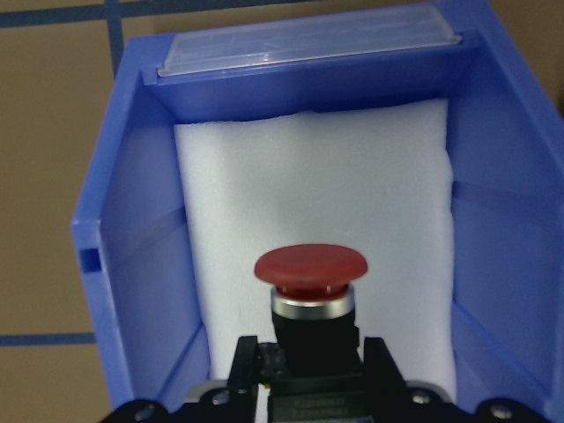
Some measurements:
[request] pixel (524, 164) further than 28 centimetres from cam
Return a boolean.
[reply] False
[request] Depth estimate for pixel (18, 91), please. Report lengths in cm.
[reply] Approximately 28.5 centimetres.
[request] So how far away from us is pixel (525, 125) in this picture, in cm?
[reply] Maybe 17.2 centimetres.
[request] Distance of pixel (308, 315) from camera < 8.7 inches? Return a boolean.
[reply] True
